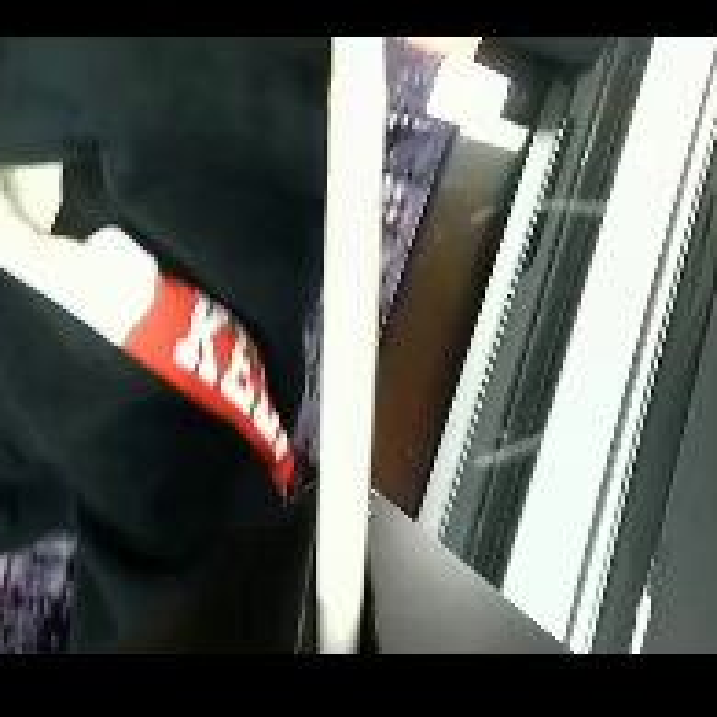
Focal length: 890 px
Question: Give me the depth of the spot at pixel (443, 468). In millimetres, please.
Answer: About 391 mm.

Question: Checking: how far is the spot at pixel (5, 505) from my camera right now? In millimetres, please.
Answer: Looks like 317 mm.

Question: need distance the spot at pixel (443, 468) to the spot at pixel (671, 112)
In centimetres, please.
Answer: Looks like 19.0 cm.

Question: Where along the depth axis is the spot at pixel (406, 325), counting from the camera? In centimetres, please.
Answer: Approximately 40.2 cm.

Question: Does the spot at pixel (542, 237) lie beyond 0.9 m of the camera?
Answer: No

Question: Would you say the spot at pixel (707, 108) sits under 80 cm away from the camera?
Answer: Yes

